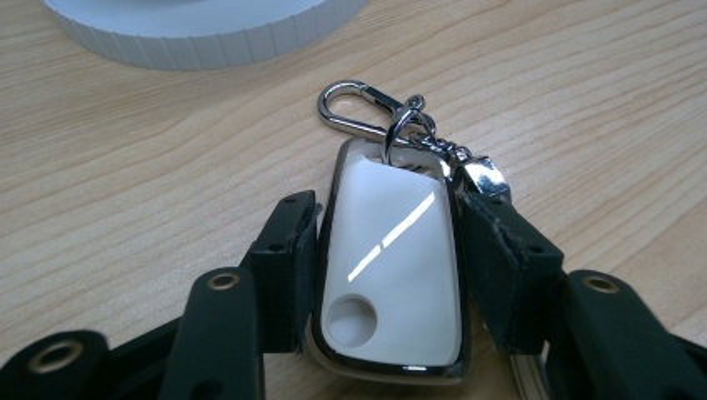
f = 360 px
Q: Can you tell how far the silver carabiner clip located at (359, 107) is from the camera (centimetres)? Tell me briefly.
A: Roughly 14.0 centimetres from the viewpoint.
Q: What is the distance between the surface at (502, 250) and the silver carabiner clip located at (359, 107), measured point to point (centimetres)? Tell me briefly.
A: That's roughly 8.5 centimetres.
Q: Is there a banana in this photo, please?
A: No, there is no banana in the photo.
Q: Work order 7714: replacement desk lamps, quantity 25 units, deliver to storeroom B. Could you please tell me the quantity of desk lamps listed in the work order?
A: The work order lists 25 units of desk lamps.
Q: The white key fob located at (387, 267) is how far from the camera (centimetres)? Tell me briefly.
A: It's about 8.4 centimetres away.
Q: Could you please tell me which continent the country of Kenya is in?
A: Africa
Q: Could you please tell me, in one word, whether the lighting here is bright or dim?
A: Bright
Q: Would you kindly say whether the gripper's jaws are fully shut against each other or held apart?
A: Held apart, around an object
